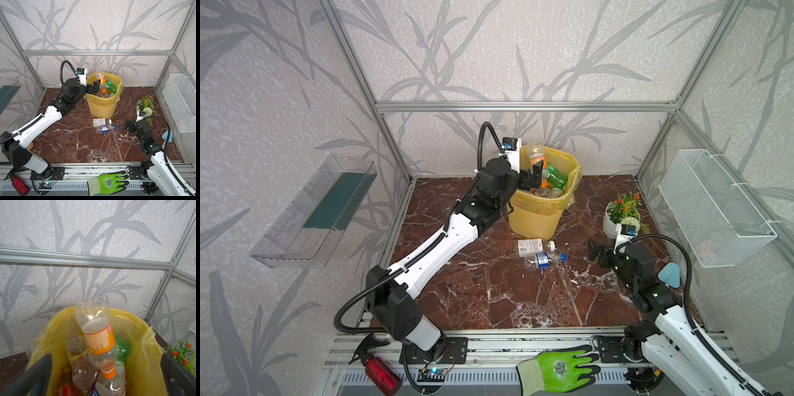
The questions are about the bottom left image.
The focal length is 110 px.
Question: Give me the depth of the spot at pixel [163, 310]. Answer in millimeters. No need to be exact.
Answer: approximately 701 millimetres

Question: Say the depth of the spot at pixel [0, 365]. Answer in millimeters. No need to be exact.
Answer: approximately 446 millimetres

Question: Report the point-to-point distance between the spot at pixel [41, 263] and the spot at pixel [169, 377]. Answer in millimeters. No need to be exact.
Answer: approximately 415 millimetres

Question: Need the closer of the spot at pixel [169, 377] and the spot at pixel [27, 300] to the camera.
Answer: the spot at pixel [169, 377]

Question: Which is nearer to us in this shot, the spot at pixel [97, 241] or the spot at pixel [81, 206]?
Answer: the spot at pixel [81, 206]

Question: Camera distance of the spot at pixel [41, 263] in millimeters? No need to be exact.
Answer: approximately 377 millimetres

